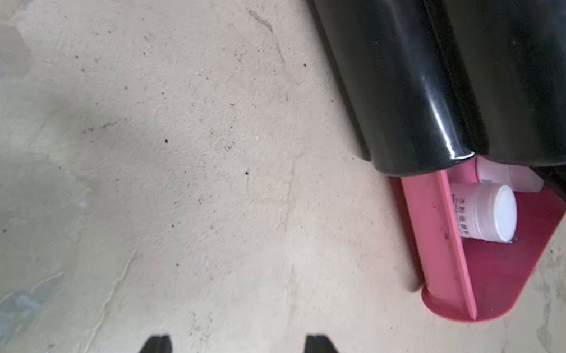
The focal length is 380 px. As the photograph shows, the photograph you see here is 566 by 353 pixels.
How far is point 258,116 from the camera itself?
0.616 ft

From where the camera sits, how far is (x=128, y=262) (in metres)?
0.141

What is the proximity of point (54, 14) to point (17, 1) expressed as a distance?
1.3 cm

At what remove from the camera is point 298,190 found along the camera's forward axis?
20.0cm

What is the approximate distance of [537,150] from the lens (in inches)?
6.48

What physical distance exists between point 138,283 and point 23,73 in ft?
0.274

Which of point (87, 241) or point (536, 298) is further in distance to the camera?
point (536, 298)

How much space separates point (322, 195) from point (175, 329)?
0.100 meters

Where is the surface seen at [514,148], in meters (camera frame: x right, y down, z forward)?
(0.097, -0.012, 0.172)

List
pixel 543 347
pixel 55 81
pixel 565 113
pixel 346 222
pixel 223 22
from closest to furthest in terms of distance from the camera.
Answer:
pixel 55 81 → pixel 565 113 → pixel 223 22 → pixel 346 222 → pixel 543 347

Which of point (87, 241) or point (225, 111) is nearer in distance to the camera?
point (87, 241)

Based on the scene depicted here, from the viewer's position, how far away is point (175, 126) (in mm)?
158

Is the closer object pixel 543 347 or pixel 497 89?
pixel 497 89

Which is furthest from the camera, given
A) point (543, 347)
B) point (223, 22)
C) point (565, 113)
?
point (543, 347)

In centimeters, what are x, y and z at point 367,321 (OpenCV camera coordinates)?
(4.5, 7.5, 22.5)

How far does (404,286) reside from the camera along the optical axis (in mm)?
250

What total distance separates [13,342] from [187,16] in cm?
13.6

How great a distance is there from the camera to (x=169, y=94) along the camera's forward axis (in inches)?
6.19

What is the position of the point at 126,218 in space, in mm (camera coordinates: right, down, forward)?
(-61, 15, 142)

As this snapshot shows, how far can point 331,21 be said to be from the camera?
0.204 m

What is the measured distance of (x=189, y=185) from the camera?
160 mm

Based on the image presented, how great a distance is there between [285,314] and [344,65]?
127 mm

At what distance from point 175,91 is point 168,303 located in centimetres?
8.3
